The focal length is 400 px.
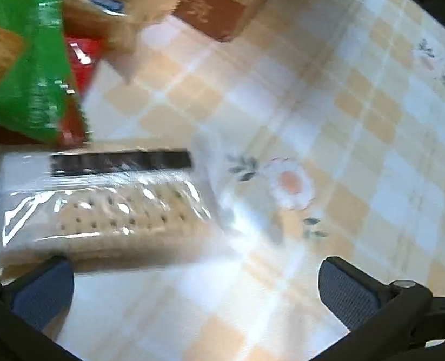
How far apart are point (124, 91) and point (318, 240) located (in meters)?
0.124

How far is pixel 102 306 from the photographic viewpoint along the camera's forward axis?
149 mm

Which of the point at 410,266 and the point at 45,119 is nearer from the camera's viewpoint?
the point at 45,119

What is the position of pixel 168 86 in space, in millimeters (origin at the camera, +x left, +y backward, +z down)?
(29, -211, -50)

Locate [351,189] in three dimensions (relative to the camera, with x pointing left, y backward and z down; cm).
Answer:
(-7.3, -22.2, 0.5)

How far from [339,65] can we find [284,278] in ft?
0.539

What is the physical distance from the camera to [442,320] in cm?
8.1

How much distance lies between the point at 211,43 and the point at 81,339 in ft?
0.592

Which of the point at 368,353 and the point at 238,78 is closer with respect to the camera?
the point at 368,353

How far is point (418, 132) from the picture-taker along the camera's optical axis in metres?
0.271

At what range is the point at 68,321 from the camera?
141 mm

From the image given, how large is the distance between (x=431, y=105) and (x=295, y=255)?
0.647 ft

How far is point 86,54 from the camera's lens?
188 millimetres

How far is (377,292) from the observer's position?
0.319ft

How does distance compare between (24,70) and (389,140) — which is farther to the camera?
(389,140)

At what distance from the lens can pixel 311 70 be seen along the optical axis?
25.8 cm

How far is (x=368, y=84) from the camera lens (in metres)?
0.274
